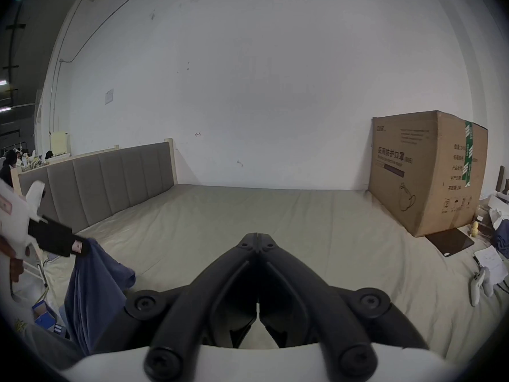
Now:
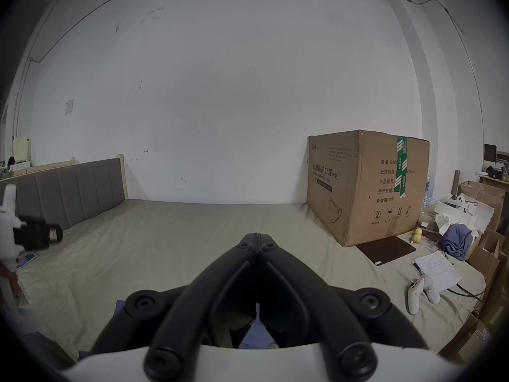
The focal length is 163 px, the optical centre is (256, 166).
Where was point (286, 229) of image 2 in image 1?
[357, 216]
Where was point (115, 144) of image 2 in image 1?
[163, 128]
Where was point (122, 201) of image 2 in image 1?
[171, 187]
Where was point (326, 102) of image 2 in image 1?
[387, 82]
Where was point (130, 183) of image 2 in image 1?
[180, 168]
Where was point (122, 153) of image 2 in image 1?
[171, 137]
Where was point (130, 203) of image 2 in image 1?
[180, 188]
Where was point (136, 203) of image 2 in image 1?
[188, 188]
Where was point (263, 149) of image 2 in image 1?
[326, 130]
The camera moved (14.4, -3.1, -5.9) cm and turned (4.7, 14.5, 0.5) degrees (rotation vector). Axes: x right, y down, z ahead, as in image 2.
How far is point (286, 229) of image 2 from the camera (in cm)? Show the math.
Same point in image 1: (357, 216)
Lens distortion: too large to triangulate
Estimated depth ≈ 79.0 cm
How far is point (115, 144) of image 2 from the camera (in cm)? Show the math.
Same point in image 1: (163, 128)
Lens distortion: too large to triangulate
Estimated depth ≈ 109.6 cm
